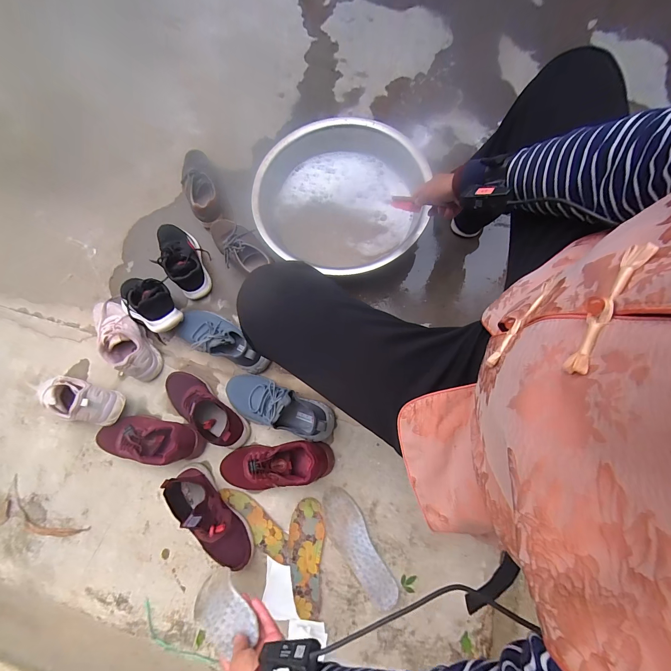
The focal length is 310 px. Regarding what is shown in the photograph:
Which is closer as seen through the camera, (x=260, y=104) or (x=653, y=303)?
(x=653, y=303)

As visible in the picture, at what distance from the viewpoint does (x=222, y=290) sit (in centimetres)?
87.7

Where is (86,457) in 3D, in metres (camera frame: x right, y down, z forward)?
(-0.624, 0.306, 0.779)

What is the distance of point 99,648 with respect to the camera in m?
0.627

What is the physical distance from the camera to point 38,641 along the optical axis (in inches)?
24.05

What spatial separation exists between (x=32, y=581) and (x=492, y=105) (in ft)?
5.800

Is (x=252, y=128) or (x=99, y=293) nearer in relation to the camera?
(x=99, y=293)

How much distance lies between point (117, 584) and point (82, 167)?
136.1 cm

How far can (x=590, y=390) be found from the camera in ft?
0.536

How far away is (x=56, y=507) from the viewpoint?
75.0 centimetres

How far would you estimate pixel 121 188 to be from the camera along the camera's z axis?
110.6 cm

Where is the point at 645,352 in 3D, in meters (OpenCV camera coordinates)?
(0.149, 0.008, 0.150)

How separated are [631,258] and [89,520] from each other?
1057mm

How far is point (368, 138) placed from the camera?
829mm

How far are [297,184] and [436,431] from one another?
797mm

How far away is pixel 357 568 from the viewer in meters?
0.673

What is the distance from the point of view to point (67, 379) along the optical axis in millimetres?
732

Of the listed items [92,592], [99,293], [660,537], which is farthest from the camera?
[99,293]

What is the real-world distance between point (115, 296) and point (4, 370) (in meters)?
0.352

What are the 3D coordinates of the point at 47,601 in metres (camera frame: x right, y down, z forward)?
(-0.637, 0.588, 0.686)

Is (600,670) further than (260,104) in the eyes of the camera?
No

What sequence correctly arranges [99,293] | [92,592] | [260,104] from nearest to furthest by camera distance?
[92,592] → [99,293] → [260,104]

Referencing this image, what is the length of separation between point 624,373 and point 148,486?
91.7cm
